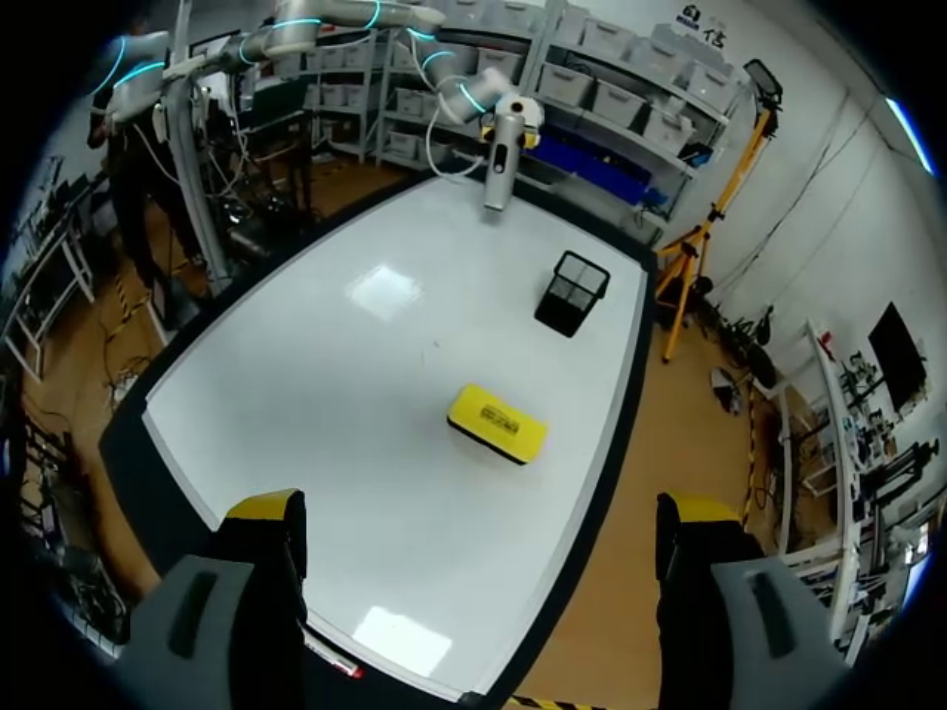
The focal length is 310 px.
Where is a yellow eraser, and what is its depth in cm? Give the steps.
Pixel: (481, 414)
Endpoints: (456, 401), (539, 448)
Size in pixels = √((539 - 456)² + (448 - 401)²) = 95 px
Physical size ≈ 10.9 cm
Depth = focal length · physical size / size in pixels = 310 · 10.9 / 95 = 35.6 cm
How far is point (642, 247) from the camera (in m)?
0.739
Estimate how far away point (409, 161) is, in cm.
215.1
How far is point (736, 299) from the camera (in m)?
1.915
